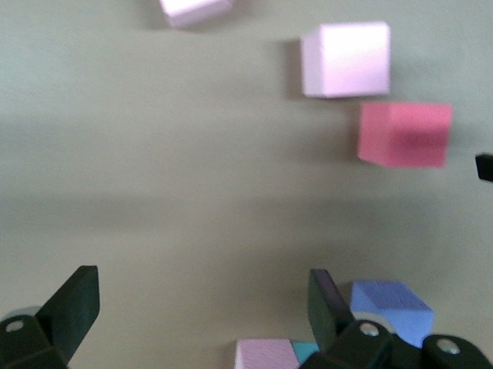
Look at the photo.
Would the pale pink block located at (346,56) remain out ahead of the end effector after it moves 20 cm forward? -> No
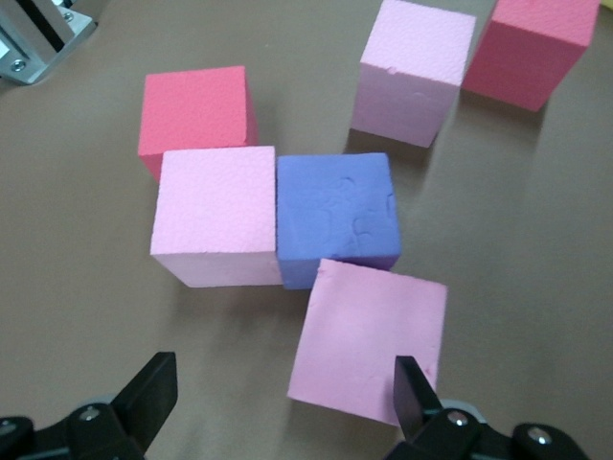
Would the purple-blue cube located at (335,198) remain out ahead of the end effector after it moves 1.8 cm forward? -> Yes
